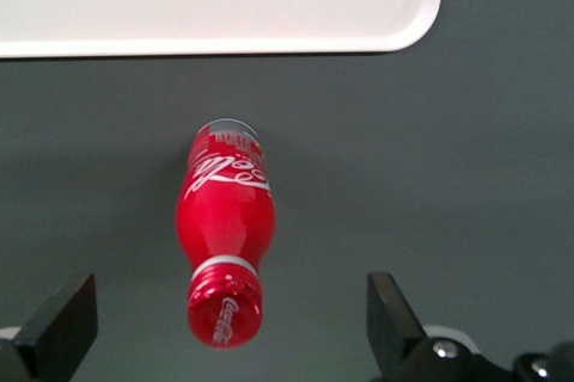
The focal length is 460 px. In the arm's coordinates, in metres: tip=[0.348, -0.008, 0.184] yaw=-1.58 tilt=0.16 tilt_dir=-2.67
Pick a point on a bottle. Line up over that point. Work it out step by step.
Bottle: pixel (224, 211)
Where the gripper would land: (224, 193)
Gap right in the picture: about -0.001 m
Gap up in the picture: about -0.005 m
Picture right, in the arm's axes = (cos(yaw), sin(yaw)) = (cos(-1.58), sin(-1.58)) = (-0.009, -1.000)
Picture up, in the arm's axes = (-sin(yaw), cos(yaw)) = (1.000, -0.009)
Move = gap right * picture right + gap up * picture up = -0.001 * (-0.009, -1.000) + (-0.005) * (1.000, -0.009) = (-0.005, 0.001) m
Goal = tip + move = (0.348, -0.008) + (-0.005, 0.001) = (0.343, -0.007) m
Distance to move = sqrt((-0.005)^2 + 0.001^2) = 0.005 m
Lined up before moving (within 0.02 m)? 0.005 < 0.02, so yes
